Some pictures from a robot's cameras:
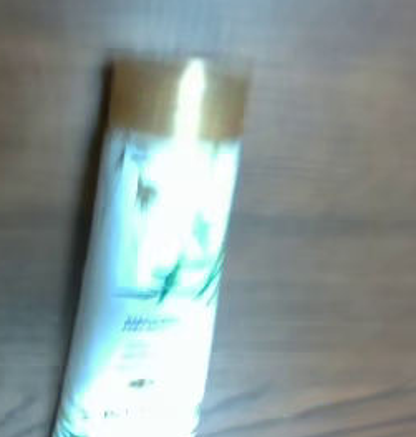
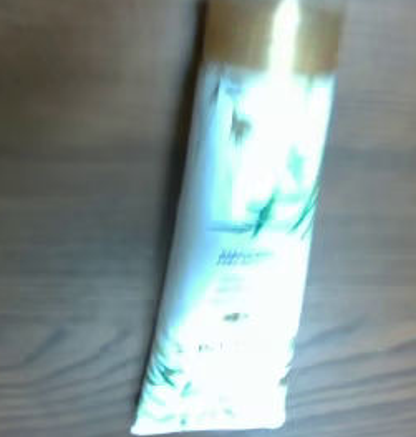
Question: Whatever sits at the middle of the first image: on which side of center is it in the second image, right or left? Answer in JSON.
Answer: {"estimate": "right"}

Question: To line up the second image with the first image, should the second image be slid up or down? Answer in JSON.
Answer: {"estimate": "down"}

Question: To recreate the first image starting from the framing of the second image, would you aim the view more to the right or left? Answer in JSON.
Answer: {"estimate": "right"}

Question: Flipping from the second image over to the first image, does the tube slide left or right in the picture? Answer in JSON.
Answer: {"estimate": "left"}

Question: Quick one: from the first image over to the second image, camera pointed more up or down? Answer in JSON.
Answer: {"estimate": "down"}

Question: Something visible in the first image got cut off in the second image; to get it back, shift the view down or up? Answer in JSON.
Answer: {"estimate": "up"}

